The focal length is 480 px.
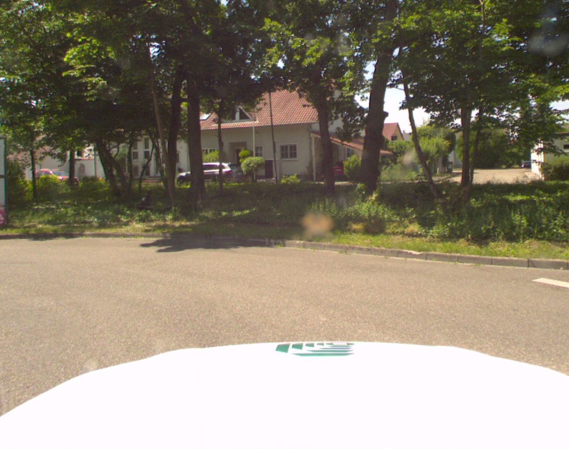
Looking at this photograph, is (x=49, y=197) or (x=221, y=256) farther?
(x=49, y=197)

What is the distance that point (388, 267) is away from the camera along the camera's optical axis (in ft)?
23.4

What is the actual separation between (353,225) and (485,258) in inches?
130

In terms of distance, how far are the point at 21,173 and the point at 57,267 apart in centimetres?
1111

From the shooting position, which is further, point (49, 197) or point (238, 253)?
point (49, 197)

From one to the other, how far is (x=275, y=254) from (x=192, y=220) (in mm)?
5587

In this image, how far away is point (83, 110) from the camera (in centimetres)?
1802

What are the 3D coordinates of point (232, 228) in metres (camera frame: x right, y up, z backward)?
(-1.22, -0.05, -11.78)

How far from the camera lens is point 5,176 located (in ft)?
46.9

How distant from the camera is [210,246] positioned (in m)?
10.1

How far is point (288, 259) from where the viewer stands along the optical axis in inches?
320

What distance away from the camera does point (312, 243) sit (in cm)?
943

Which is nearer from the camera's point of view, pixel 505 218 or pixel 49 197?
pixel 505 218

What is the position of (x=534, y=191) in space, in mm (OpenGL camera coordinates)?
(7581, 991, -14271)

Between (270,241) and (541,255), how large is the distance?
5088mm

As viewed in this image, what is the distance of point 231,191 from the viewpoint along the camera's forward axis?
61.4ft

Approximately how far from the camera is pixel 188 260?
8399 mm

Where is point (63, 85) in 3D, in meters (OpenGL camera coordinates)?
(-7.72, 4.84, -16.81)

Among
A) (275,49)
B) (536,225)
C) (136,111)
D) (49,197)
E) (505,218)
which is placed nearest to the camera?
(536,225)

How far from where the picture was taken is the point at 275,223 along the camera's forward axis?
12.4 m

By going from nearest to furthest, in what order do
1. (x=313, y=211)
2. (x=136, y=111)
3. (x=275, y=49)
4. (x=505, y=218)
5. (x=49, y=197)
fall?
1. (x=505, y=218)
2. (x=275, y=49)
3. (x=313, y=211)
4. (x=136, y=111)
5. (x=49, y=197)

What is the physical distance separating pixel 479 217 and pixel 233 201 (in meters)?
8.21

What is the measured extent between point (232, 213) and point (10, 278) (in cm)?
719
